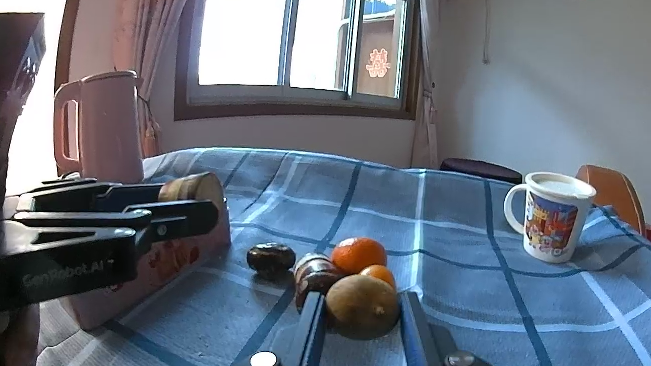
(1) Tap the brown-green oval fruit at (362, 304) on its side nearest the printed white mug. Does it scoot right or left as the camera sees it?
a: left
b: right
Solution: a
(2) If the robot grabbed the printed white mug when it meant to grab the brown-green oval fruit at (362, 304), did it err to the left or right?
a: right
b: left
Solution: a
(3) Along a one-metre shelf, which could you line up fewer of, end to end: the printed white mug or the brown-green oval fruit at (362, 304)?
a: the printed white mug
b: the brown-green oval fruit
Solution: a
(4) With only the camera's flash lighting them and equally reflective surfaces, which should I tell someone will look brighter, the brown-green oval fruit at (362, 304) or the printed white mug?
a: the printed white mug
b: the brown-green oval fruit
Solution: b
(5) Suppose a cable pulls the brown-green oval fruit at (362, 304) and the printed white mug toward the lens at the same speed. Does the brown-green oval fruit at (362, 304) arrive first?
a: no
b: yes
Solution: b
